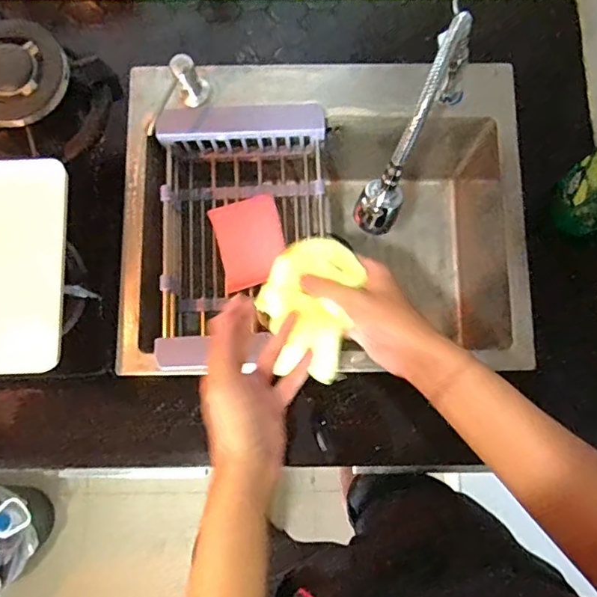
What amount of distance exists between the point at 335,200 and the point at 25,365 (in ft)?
1.605

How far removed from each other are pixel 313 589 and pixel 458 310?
43.5 cm

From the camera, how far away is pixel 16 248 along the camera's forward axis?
0.577 m

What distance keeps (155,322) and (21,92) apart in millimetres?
306

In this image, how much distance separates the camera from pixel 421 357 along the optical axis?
45.2 centimetres

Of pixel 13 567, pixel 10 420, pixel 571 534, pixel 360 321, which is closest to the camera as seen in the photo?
pixel 571 534

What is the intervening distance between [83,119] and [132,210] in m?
0.133

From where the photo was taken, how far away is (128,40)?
0.736m

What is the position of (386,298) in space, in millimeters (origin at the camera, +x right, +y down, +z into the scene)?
(78, 0, 472)

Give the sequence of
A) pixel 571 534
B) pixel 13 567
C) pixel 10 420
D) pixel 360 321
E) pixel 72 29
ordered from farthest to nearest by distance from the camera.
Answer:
pixel 13 567 → pixel 72 29 → pixel 10 420 → pixel 360 321 → pixel 571 534

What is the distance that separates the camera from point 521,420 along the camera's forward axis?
42.1 centimetres

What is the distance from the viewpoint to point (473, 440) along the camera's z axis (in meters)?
0.443

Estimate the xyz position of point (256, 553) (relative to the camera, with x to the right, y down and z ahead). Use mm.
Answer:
(-31, 188, 396)

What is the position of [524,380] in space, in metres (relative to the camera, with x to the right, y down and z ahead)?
(0.302, 0.110, 0.709)

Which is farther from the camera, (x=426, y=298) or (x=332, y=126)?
(x=426, y=298)

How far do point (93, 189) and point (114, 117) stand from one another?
0.097 m

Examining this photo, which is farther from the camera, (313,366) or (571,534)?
(313,366)

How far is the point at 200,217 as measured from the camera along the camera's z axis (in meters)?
0.732

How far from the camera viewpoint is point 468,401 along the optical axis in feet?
1.437

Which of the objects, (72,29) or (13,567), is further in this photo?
(13,567)

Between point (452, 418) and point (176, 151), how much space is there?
510 mm

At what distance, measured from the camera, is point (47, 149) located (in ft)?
2.152

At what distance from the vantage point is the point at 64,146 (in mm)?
665
